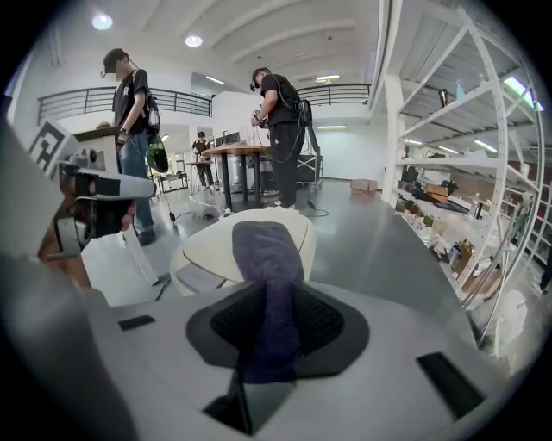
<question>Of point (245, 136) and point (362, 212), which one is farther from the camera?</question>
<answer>point (245, 136)</answer>
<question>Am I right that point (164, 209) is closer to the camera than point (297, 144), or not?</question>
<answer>no</answer>
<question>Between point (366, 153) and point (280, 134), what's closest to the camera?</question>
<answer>point (280, 134)</answer>
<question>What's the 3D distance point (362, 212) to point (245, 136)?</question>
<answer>~3.73 m</answer>
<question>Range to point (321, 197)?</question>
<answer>~2.24 m</answer>
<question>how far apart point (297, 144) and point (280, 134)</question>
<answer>~0.20 m</answer>
